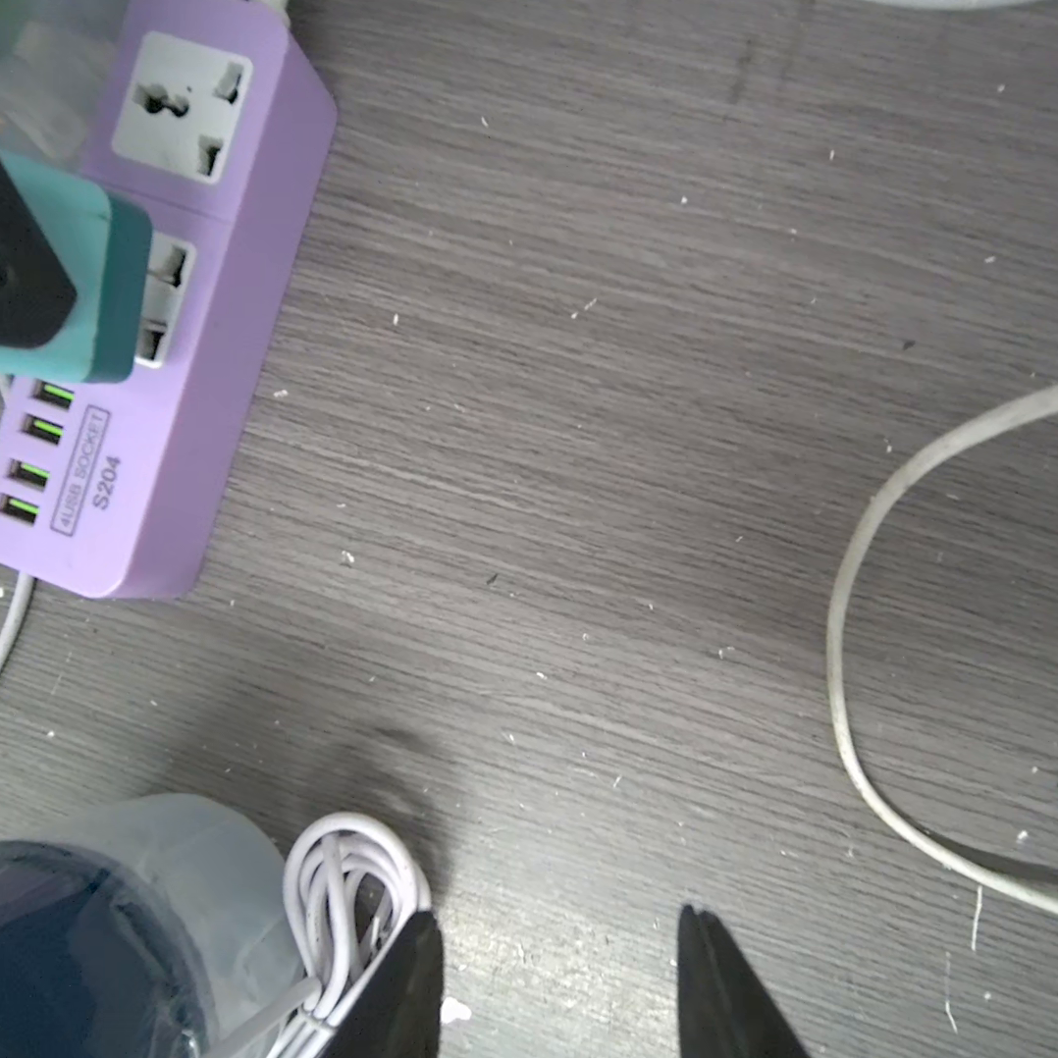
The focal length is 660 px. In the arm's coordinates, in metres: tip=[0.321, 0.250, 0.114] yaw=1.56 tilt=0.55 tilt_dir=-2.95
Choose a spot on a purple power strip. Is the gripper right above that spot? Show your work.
Purple power strip: at (98, 505)
Spot straight below the gripper: (617, 776)
Error right in the image: about -0.139 m
Error up in the image: about 0.072 m
Image right, in the arm's axes = (cos(yaw), sin(yaw)) = (cos(1.56), sin(1.56)) = (0.011, 1.000)
Image up, in the arm's axes = (-sin(yaw), cos(yaw)) = (-1.000, 0.011)
Move = error right * image right + error up * image up = -0.139 * (0.011, 1.000) + 0.072 * (-1.000, 0.011) = (-0.074, -0.138) m
Goal = tip + move = (0.321, 0.250) + (-0.074, -0.138) = (0.247, 0.112) m
Length of the move = sqrt((-0.074)^2 + (-0.138)^2) = 0.157 m
Lined up (within 0.02 m)? 0.157 >= 0.02, so no
